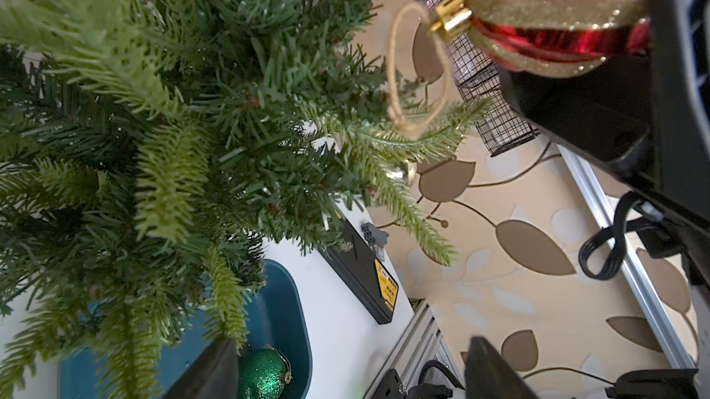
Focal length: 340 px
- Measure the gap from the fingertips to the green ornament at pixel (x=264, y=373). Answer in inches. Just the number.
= 14
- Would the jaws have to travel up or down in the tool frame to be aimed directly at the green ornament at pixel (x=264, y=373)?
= down
